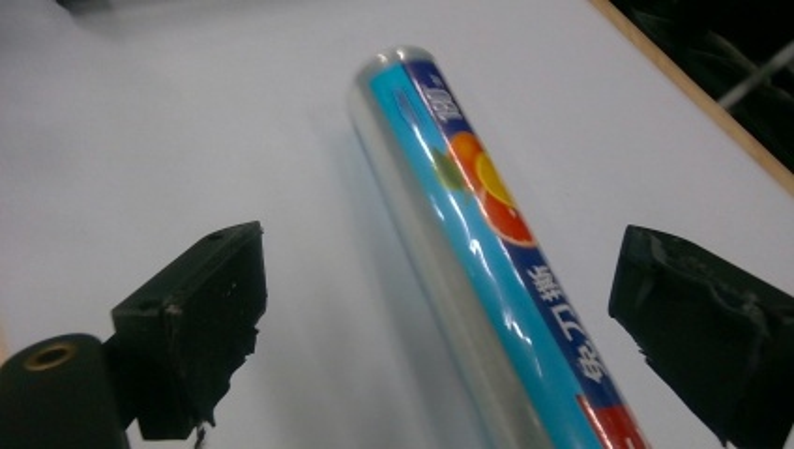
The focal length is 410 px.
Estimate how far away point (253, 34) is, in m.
0.28
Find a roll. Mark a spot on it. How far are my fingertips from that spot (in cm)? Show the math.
Where the fingertips would meet: at (428, 255), depth ≈ 11.2 cm
Roll: at (469, 253), depth ≈ 17.3 cm
Forward = object depth - fingertip depth = 17.3 - 11.2 = 6.1 cm
Right of the fingertips ≈ 2.2 cm
Down from the fingertips ≈ 0.4 cm
Straight-line distance = √(forward² + right² + down²) = √(6.1² + 2.2² + 0.4²) = 6.5 cm
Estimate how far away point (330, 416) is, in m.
0.18
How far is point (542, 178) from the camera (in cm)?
27.8
